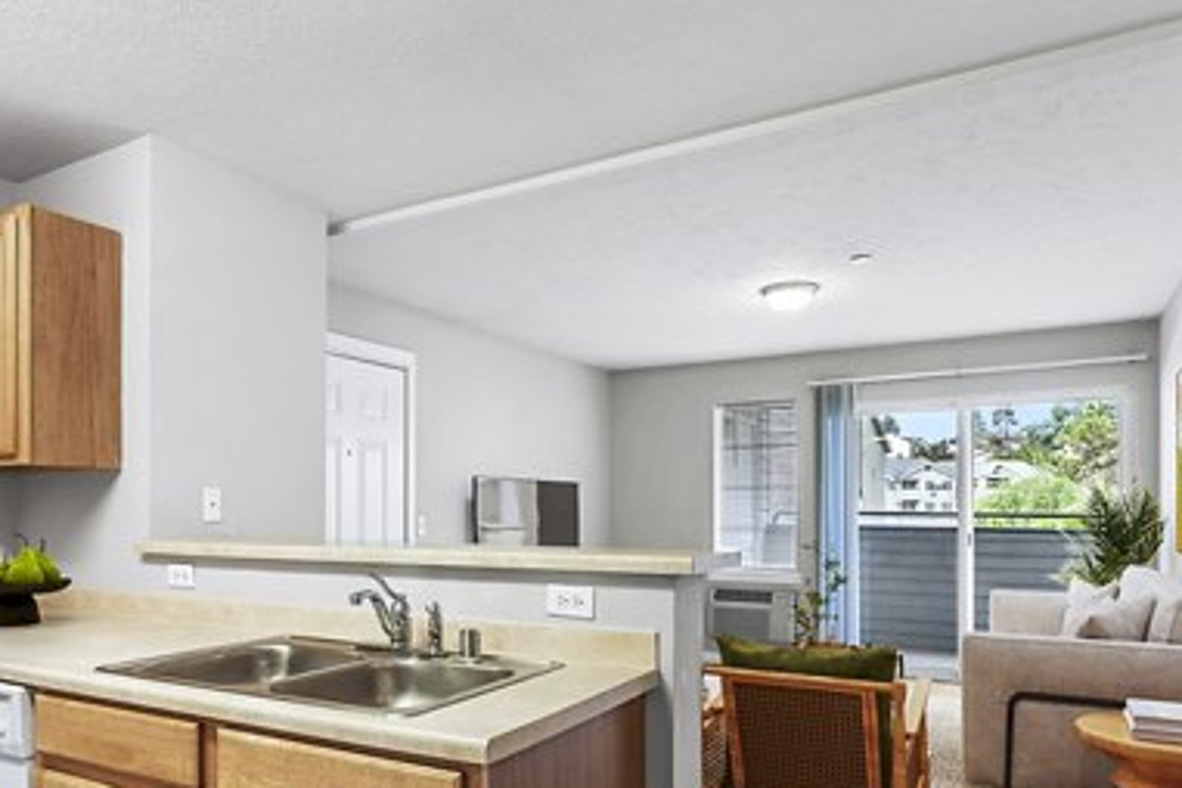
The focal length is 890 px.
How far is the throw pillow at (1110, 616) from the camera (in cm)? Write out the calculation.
Endpoints: (1079, 616), (1151, 619)
Actual size ≈ 27.7 cm
Size in the image = √((1151 − 1079)² + (619 − 616)²) = 72 px
Depth = focal length × actual size ÷ size in the image = 890 × 27.7 ÷ 72 = 342.4 cm
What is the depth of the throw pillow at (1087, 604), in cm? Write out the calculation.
Endpoints: (1075, 579), (1075, 637)
Actual size ≈ 28.8 cm
Size in the image = 637 − 579 = 58 px
Depth = focal length × actual size ÷ size in the image = 890 × 28.8 ÷ 58 = 441.9 cm
